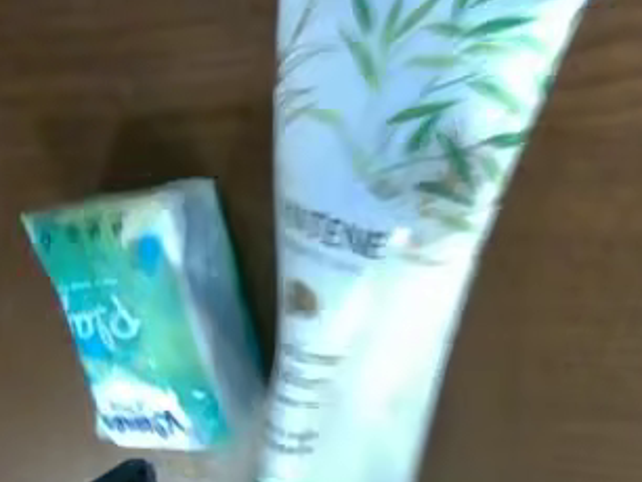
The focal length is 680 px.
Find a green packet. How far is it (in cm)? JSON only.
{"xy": [133, 250], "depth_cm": 17.4}
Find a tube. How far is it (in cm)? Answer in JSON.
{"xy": [431, 3], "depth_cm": 13.6}
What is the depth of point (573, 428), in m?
0.185
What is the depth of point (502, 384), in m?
0.188
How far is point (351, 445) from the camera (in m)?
0.159
